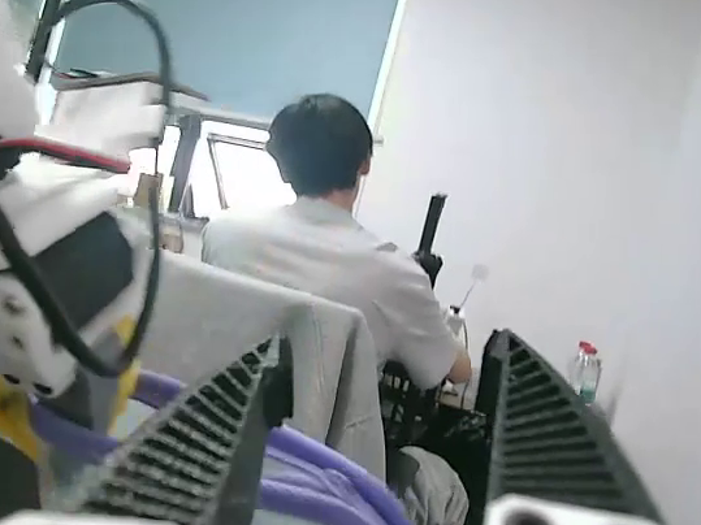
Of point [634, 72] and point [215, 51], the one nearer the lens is point [634, 72].
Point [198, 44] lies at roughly 8 feet from the camera.
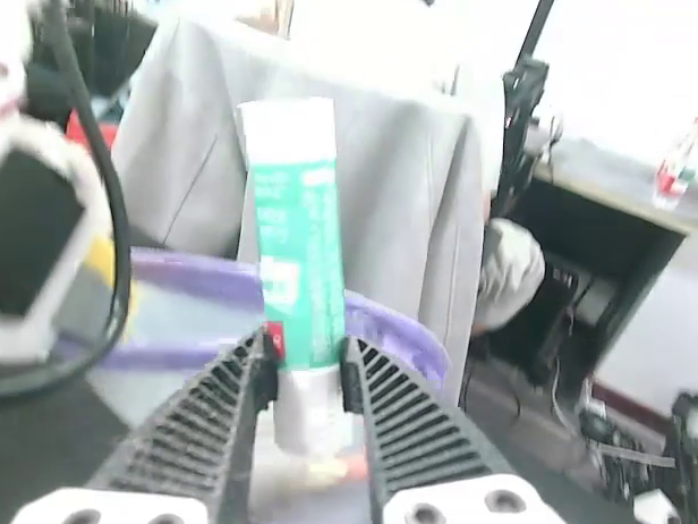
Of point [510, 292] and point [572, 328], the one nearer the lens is point [510, 292].
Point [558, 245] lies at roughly 6 feet from the camera.
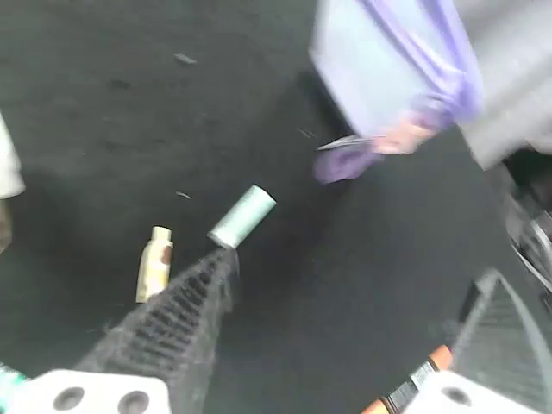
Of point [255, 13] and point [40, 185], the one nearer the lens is point [40, 185].
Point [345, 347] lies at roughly 1 foot from the camera.
